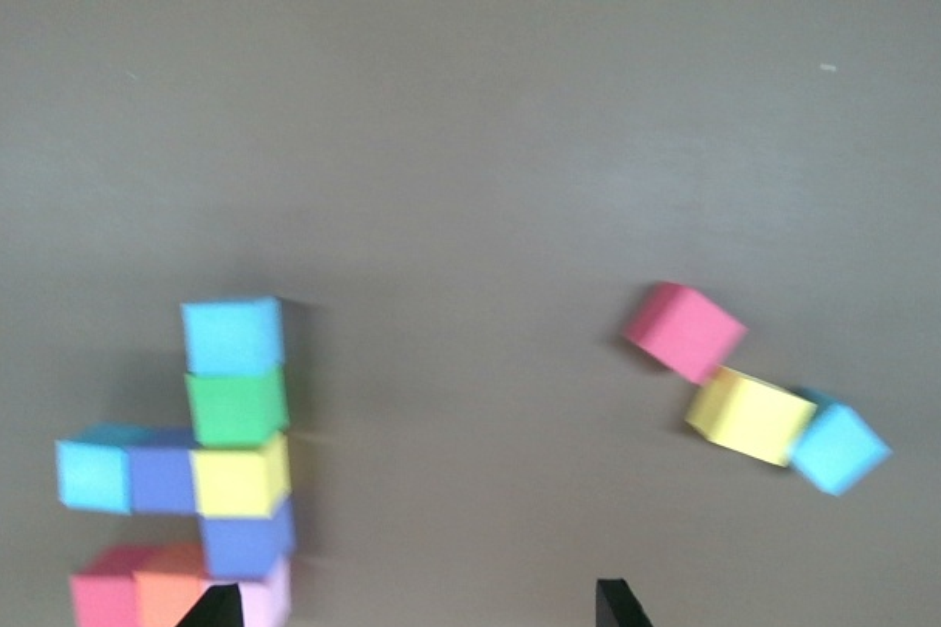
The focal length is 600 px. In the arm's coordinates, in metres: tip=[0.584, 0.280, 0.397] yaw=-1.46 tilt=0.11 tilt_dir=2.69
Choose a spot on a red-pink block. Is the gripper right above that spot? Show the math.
Red-pink block: at (681, 328)
Where the gripper would land: (470, 347)
Error right in the image: about 0.175 m
Error up in the image: about 0.024 m
Image right, in the arm's axes = (cos(yaw), sin(yaw)) = (cos(-1.46), sin(-1.46)) = (0.111, -0.994)
Image up, in the arm's axes = (-sin(yaw), cos(yaw)) = (0.994, 0.111)
Move = error right * image right + error up * image up = 0.175 * (0.111, -0.994) + 0.024 * (0.994, 0.111) = (0.043, -0.171) m
New position = tip + move = (0.584, 0.280) + (0.043, -0.171) = (0.627, 0.109) m
Length of the move = sqrt(0.043^2 + (-0.171)^2) = 0.176 m
Lined up (within 0.02 m)? 0.176 >= 0.02, so no
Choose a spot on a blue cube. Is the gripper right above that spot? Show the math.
Blue cube: at (234, 339)
Where the gripper would land: (470, 347)
Error right in the image: about -0.192 m
Error up in the image: about 0.018 m
Image right, in the arm's axes = (cos(yaw), sin(yaw)) = (cos(-1.46), sin(-1.46)) = (0.111, -0.994)
Image up, in the arm's axes = (-sin(yaw), cos(yaw)) = (0.994, 0.111)
Move = error right * image right + error up * image up = -0.192 * (0.111, -0.994) + 0.018 * (0.994, 0.111) = (-0.003, 0.193) m
New position = tip + move = (0.584, 0.280) + (-0.003, 0.193) = (0.581, 0.473) m
Length of the move = sqrt((-0.003)^2 + 0.193^2) = 0.193 m
Lined up (within 0.02 m)? 0.193 >= 0.02, so no
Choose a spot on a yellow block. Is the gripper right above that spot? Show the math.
Yellow block: at (743, 414)
Where the gripper would land: (470, 347)
Error right in the image: about 0.231 m
Error up in the image: about -0.048 m
Image right, in the arm's axes = (cos(yaw), sin(yaw)) = (cos(-1.46), sin(-1.46)) = (0.111, -0.994)
Image up, in the arm's axes = (-sin(yaw), cos(yaw)) = (0.994, 0.111)
Move = error right * image right + error up * image up = 0.231 * (0.111, -0.994) + (-0.048) * (0.994, 0.111) = (-0.022, -0.235) m
New position = tip + move = (0.584, 0.280) + (-0.022, -0.235) = (0.562, 0.045) m
Length of the move = sqrt((-0.022)^2 + (-0.235)^2) = 0.236 m
Lined up (within 0.02 m)? 0.236 >= 0.02, so no
